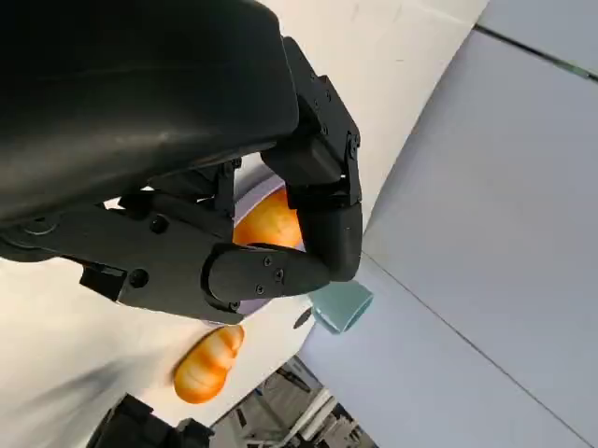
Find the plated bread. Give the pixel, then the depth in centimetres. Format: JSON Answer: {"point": [272, 219], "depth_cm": 33}
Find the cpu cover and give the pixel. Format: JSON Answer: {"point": null}
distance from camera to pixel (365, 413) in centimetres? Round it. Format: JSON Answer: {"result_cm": 77}
